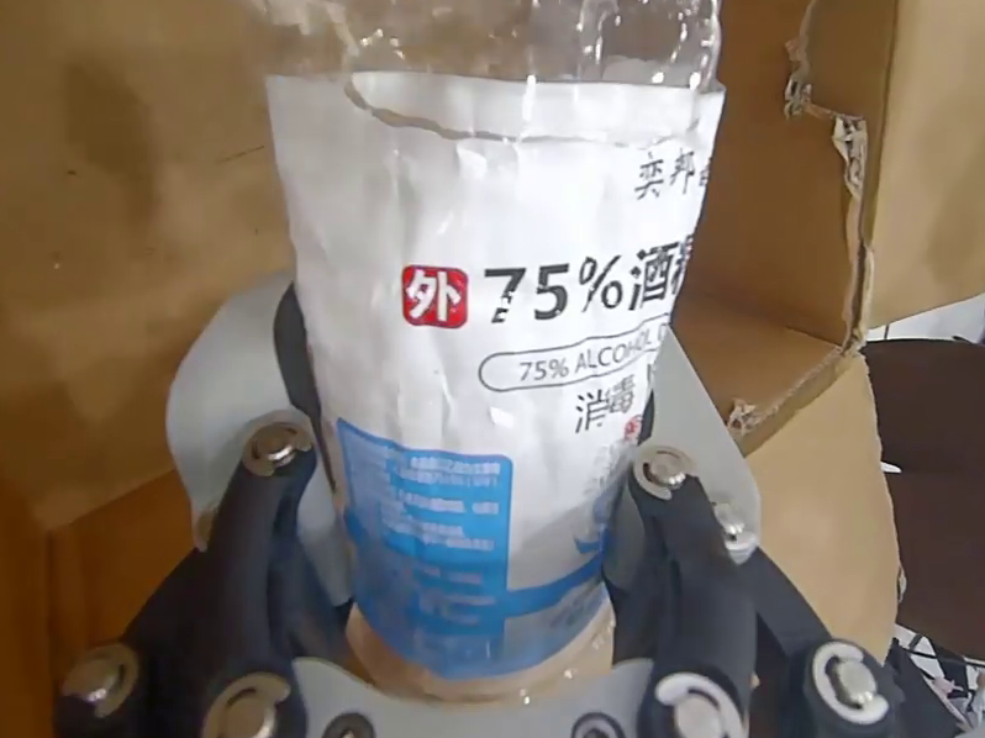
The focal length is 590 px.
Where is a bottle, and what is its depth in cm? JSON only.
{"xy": [501, 186], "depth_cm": 6.5}
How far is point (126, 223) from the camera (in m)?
0.212
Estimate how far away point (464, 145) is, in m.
0.063
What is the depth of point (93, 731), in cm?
6.2
